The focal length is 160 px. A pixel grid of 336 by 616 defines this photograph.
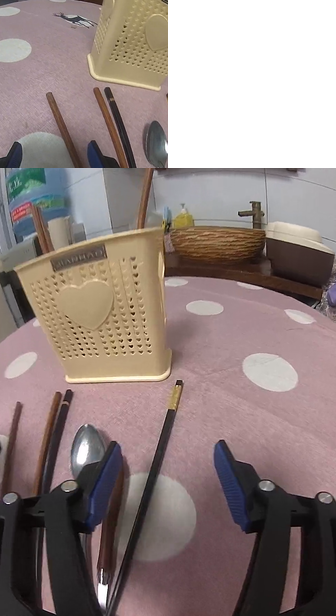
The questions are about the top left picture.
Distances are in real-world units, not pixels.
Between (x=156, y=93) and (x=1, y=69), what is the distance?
0.25 metres

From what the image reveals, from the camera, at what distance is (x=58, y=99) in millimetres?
182

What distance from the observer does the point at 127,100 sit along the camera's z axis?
214 mm

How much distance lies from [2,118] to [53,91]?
71mm

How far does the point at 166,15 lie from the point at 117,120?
0.14m

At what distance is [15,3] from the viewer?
1.305 ft

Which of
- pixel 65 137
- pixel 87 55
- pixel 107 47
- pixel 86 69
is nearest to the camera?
pixel 65 137

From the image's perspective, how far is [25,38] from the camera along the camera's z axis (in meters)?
0.26

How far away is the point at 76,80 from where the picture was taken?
213mm

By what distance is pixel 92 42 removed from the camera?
303 mm

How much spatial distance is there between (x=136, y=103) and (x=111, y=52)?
0.264 ft

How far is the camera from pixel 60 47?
0.857 feet

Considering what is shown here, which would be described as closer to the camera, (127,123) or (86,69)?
(127,123)

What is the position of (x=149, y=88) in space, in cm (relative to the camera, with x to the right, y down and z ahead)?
(11.0, 0.4, 24.4)

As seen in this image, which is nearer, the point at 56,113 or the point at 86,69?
the point at 56,113

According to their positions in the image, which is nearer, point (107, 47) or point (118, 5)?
point (118, 5)

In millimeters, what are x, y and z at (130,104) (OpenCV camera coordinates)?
(67, 26, 210)

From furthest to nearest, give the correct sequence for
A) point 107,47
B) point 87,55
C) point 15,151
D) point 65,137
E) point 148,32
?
point 87,55 > point 107,47 > point 148,32 > point 65,137 > point 15,151

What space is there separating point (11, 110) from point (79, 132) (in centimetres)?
7.8

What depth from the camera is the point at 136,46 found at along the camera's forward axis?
0.627ft

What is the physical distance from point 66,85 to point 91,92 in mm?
34

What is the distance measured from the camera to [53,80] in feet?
0.66

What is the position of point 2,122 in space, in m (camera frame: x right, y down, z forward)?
(-0.084, 0.040, 0.141)
